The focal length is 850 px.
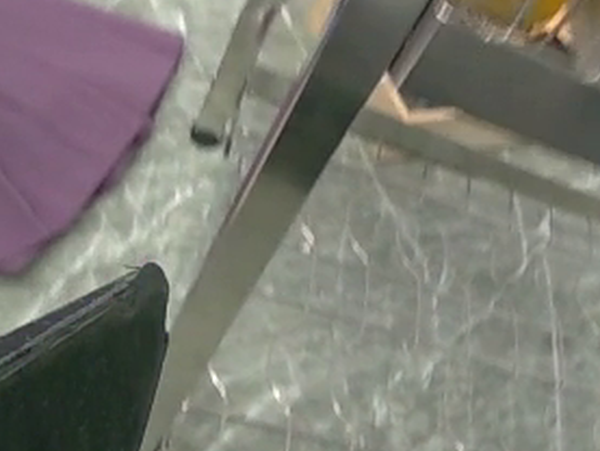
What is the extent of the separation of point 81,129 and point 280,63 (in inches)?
8.01

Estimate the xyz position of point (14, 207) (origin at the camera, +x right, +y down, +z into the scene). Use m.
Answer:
(-0.166, -0.011, 0.533)

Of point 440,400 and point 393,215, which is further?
point 393,215

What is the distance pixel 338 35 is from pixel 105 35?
1.463 ft

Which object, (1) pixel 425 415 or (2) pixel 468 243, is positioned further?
(2) pixel 468 243

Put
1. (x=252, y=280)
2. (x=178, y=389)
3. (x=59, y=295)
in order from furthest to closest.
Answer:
(x=59, y=295) → (x=178, y=389) → (x=252, y=280)

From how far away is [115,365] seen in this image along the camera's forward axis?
0.13 meters

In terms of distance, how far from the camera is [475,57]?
21.7cm

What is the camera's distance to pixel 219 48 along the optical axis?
0.71 metres

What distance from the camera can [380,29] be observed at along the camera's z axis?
223mm

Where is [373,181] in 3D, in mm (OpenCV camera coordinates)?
(60, -36, 684)

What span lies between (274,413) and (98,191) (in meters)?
0.19

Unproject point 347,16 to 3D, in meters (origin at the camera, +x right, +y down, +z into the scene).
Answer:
(0.013, -0.055, 0.222)

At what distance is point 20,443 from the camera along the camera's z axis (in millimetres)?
106

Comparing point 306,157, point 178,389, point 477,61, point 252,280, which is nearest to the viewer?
point 477,61

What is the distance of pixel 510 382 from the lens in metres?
0.62

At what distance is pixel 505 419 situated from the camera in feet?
1.96

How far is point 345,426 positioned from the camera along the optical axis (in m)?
0.56

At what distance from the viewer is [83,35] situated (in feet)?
2.06

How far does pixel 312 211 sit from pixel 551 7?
1.357 ft

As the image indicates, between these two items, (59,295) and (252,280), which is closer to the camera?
(252,280)

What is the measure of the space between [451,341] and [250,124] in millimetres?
225

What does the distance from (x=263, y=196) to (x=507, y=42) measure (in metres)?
0.10
